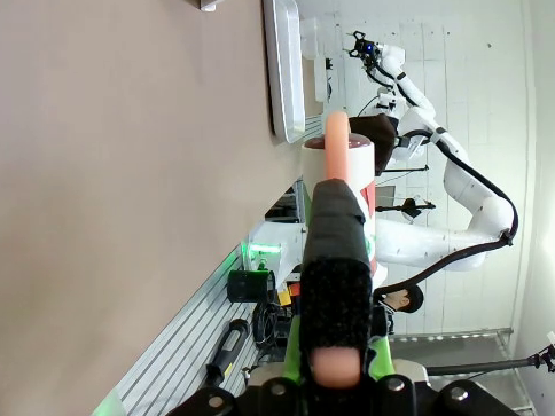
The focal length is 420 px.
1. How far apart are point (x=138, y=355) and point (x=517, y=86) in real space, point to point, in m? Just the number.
4.099
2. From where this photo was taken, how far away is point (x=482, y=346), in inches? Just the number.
154.9
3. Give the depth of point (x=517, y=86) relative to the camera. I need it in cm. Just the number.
339.5
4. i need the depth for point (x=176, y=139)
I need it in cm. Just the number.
43.1
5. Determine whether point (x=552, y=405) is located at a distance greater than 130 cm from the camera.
Yes.
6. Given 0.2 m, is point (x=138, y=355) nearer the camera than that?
No.
